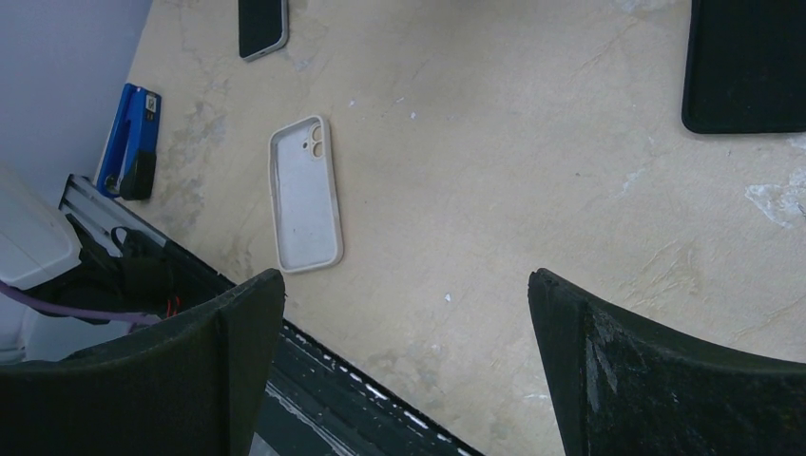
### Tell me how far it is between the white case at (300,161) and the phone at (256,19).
7.4 inches

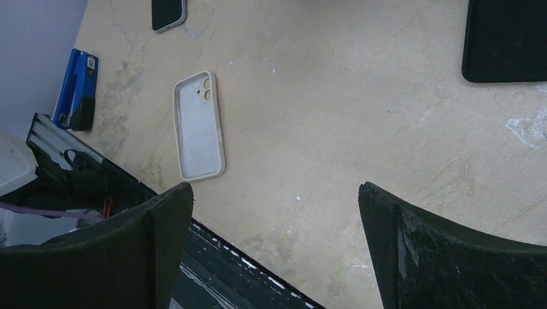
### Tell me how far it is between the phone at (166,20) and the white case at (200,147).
8.7 inches

